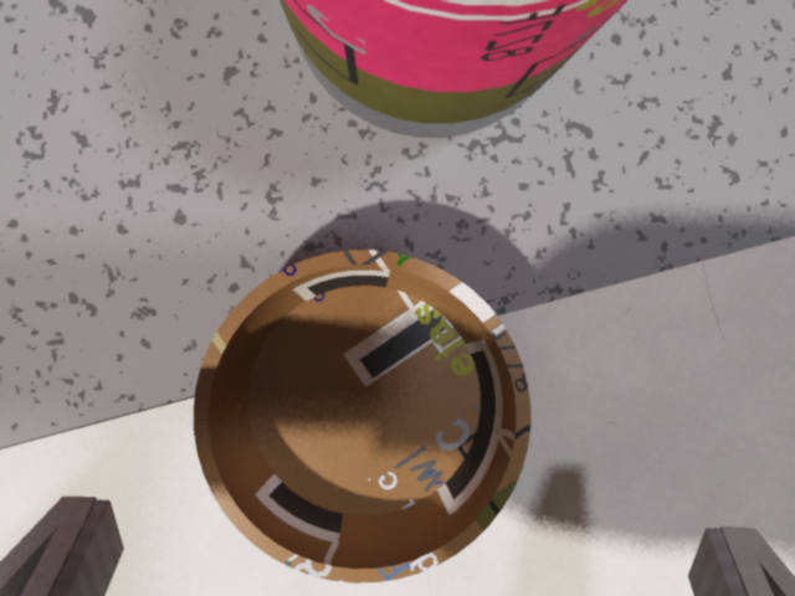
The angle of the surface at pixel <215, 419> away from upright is 8 deg.
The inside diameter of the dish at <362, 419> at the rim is 4.8cm.
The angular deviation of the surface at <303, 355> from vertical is 90 deg.
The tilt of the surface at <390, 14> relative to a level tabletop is 90 deg.
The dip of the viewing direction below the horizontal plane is 86 deg.
